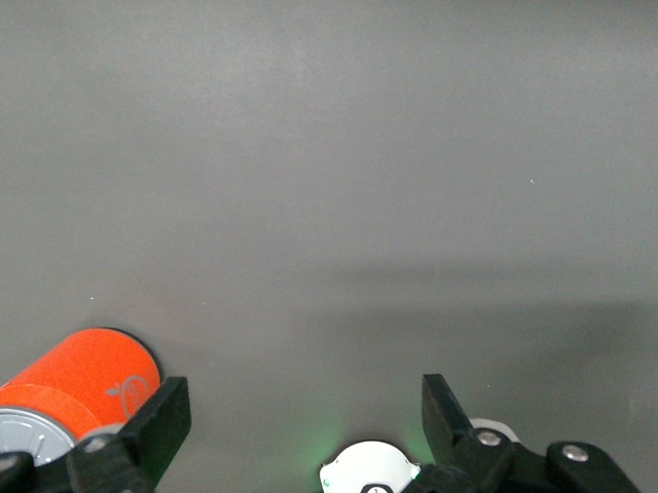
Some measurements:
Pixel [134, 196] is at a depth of 60.7 cm.
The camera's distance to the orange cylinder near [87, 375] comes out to 54.8 cm.
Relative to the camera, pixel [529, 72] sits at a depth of 55.8 cm.
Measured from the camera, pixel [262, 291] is 64.4 cm away.
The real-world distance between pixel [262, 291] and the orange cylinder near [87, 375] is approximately 26.9 cm.
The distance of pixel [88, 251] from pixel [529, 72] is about 71.6 cm.
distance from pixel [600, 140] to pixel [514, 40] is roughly 19.5 cm
